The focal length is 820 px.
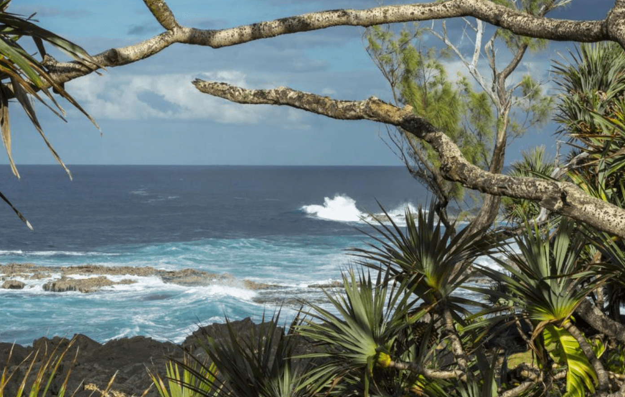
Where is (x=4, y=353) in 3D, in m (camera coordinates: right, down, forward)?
(-5.59, 2.80, 14.43)

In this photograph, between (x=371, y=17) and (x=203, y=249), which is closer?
(x=371, y=17)

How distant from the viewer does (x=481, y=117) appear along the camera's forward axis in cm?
1668

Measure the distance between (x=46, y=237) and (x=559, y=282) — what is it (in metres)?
53.5

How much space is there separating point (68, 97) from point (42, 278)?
109ft

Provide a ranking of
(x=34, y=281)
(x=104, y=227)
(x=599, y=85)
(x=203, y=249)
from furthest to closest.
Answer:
(x=104, y=227) → (x=203, y=249) → (x=34, y=281) → (x=599, y=85)

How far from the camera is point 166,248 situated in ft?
157

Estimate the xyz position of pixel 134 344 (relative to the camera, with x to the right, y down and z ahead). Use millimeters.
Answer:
(-3305, 2707, 14910)

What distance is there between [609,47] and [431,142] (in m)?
9.42

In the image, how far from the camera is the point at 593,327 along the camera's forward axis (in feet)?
18.7

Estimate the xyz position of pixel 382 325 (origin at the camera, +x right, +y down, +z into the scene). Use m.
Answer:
(0.45, 0.82, 5.32)

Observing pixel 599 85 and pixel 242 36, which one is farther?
pixel 599 85

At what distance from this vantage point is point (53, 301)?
29.9 metres

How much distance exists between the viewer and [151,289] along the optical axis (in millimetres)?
31809

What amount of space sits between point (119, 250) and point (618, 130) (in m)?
41.2

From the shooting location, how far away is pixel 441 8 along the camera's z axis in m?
3.86

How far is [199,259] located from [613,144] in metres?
34.4

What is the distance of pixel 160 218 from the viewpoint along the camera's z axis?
230 ft

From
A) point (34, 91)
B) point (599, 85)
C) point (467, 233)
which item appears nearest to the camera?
point (34, 91)

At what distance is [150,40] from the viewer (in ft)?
12.9

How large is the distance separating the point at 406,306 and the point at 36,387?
3.43 meters

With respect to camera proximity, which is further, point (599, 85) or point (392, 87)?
point (392, 87)

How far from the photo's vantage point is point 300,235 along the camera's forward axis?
56785 millimetres
